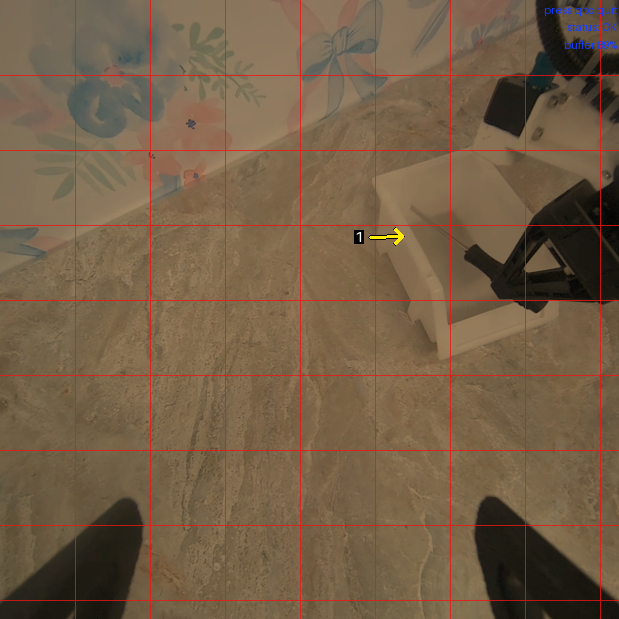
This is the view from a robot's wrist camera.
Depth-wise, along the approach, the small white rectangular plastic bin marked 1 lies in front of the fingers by 256 millimetres.
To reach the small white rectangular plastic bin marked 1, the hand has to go right.
